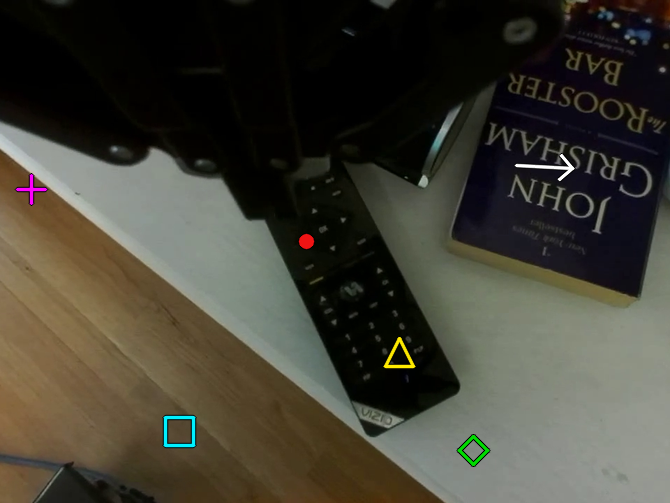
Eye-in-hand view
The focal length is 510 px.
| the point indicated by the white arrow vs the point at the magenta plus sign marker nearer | point indicated by the white arrow |
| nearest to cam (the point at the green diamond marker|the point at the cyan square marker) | point at the green diamond marker |
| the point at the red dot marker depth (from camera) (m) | 0.283 |
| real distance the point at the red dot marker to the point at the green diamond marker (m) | 0.146 |
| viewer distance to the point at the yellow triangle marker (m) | 0.265 |
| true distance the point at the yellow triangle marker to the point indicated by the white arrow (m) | 0.141 |
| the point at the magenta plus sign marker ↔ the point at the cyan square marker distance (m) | 0.568 |
